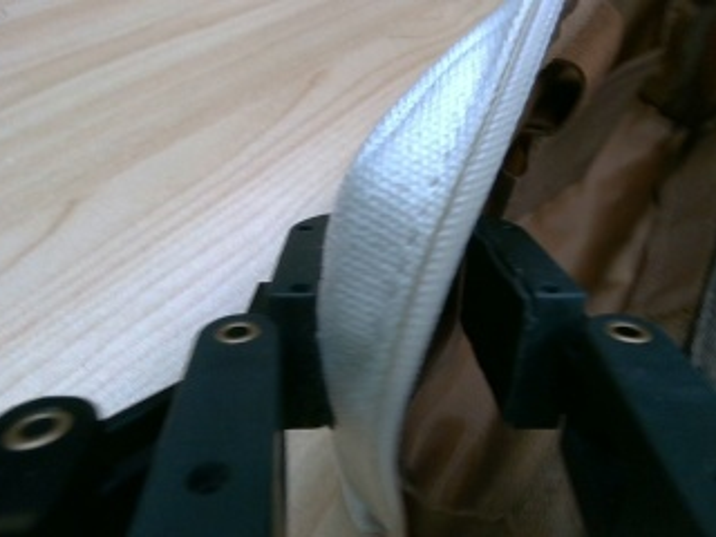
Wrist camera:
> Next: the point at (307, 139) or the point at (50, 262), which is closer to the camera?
The point at (50, 262) is closest.
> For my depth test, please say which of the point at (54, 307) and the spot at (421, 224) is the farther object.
The point at (54, 307) sits farther back.
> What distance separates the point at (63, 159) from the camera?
Roughly 170 millimetres.
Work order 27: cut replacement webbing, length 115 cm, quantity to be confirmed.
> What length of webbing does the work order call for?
115 cm
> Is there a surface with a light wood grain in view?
Yes, there is.
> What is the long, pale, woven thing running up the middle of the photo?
It is a fabric strap.
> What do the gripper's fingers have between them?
A whitish woven strip of fabric is between the fingers.
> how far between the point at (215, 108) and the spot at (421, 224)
I'd say 151 millimetres.
